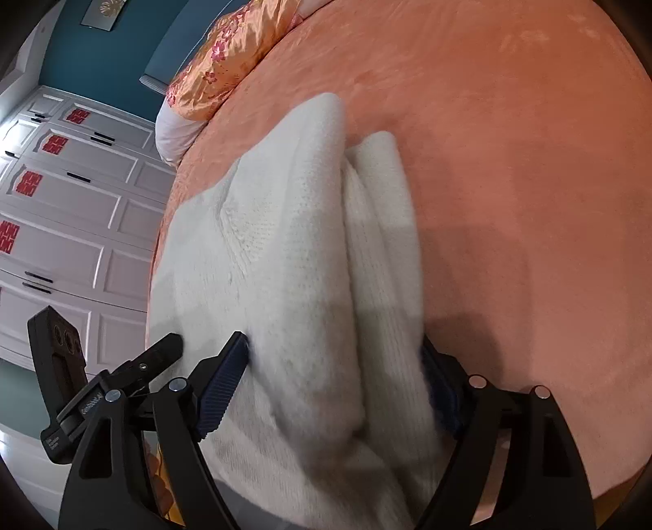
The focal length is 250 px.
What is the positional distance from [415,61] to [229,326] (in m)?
0.24

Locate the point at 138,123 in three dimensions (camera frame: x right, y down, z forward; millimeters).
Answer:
(-1616, -1230, 1457)

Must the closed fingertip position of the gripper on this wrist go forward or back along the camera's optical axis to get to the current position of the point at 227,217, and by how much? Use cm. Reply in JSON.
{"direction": "forward", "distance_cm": 3.0}

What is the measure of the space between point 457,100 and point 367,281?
0.13 metres

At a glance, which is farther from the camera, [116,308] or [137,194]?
[137,194]

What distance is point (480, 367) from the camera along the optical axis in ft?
0.28

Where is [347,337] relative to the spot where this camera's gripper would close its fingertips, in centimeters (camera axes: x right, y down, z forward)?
(0.7, -1.1, -4.2)

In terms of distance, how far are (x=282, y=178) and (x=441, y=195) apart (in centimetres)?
8.7

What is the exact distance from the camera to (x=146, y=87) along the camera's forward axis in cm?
122.0

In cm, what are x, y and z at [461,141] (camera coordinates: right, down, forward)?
(7.5, -6.8, 11.2)

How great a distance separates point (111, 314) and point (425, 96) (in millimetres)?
1559

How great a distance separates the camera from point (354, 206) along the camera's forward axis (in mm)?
107

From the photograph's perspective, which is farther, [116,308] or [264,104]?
[116,308]

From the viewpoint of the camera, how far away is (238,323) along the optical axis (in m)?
0.12

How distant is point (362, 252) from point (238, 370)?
0.240 feet

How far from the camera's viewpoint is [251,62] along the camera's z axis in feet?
2.04

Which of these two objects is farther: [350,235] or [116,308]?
[116,308]

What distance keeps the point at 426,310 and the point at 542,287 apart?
5.6 centimetres

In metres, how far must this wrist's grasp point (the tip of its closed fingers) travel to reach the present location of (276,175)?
0.10

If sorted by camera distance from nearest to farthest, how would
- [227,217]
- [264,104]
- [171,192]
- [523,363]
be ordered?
[523,363]
[227,217]
[264,104]
[171,192]

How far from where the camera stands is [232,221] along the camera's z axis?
6.02 inches

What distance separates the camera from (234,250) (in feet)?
0.47

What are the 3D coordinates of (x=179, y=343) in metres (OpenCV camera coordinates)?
(-0.104, 0.054, 0.150)

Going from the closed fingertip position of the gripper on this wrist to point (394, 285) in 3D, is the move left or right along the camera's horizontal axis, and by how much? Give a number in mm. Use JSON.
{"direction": "right", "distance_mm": 27}

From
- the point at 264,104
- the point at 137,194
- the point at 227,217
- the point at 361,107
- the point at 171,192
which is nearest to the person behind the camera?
the point at 227,217

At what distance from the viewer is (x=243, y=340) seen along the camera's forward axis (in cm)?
10.9

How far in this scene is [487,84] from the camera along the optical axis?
0.10m
